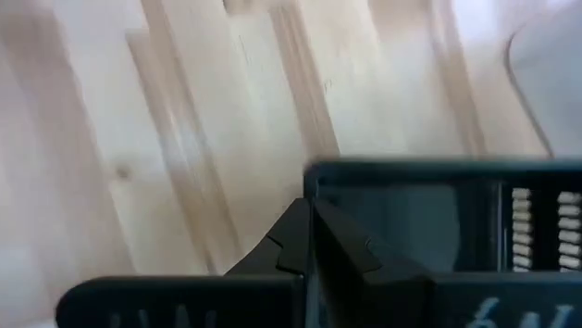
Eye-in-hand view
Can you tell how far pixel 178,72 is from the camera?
18.3 cm

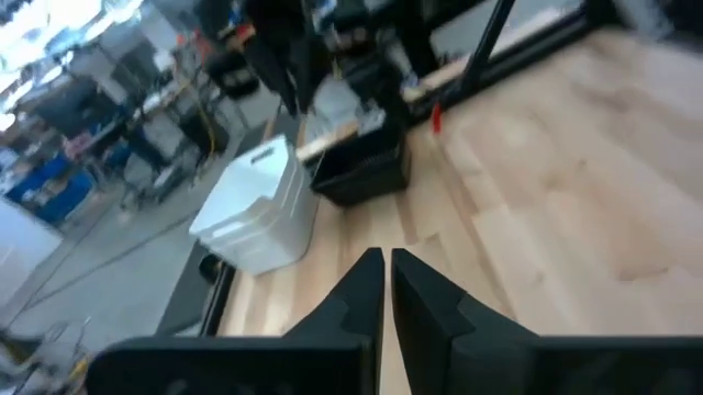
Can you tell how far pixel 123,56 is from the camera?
411.7 cm

